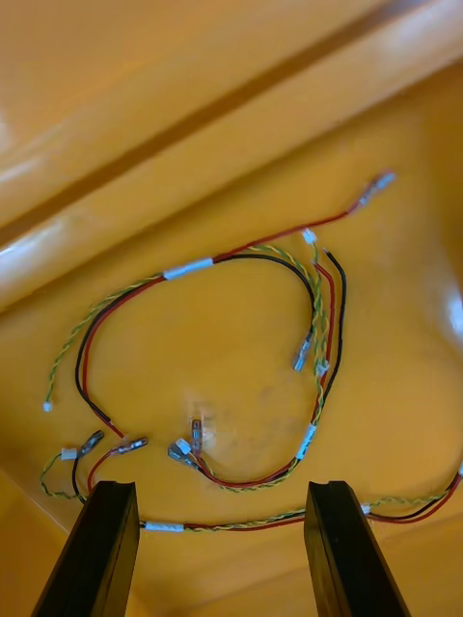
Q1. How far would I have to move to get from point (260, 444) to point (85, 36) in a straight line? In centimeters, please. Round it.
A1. 21 centimeters.

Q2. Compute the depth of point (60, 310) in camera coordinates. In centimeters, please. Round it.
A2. 18 centimeters.

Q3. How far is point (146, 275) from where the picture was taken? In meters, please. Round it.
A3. 0.18 meters.

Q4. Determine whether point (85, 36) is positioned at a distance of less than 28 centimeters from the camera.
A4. Yes.

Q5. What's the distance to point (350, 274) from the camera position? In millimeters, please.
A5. 181 millimeters.

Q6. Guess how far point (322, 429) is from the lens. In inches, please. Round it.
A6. 9 inches.

